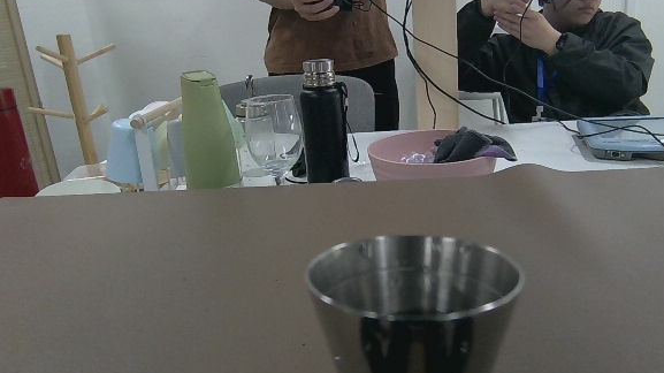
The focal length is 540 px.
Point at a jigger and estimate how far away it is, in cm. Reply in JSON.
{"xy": [412, 307], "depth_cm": 14.2}
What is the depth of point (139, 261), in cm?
47.5
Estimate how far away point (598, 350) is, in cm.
31.8
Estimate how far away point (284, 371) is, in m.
0.320
